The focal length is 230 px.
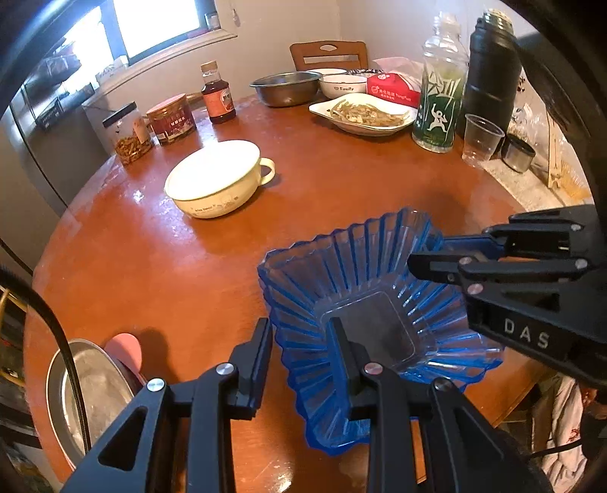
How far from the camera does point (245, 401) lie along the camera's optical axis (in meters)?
0.06

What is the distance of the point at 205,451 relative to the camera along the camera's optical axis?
0.04 m

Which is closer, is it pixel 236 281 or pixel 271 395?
pixel 271 395

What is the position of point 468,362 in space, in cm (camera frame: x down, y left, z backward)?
(5.7, -9.9, -10.2)

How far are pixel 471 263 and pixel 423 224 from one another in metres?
0.06

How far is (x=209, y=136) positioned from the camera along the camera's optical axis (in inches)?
15.39

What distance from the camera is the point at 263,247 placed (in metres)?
0.21

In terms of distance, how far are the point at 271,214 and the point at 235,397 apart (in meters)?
0.20

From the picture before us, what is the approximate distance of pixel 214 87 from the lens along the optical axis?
1.163 ft

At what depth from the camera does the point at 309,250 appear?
143 mm

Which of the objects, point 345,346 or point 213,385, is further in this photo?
point 345,346

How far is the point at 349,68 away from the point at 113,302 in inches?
53.01

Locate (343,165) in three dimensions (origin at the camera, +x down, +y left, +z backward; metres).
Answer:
(-0.128, -0.055, -0.276)

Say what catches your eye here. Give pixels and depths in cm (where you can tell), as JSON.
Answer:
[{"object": "round brown table", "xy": [159, 273], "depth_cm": 21.1}, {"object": "pink plate", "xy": [95, 387]}, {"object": "cream handled bowl", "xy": [212, 182]}, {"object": "black flask", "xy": [493, 68]}, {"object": "plastic cup", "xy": [481, 140], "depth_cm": 22.0}, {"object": "white bowl", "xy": [341, 85], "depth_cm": 35.9}]

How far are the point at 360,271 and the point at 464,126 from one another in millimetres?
387

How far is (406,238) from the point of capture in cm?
15.0

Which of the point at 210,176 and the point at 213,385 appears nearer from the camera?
the point at 213,385

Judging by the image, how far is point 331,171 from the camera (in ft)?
0.89
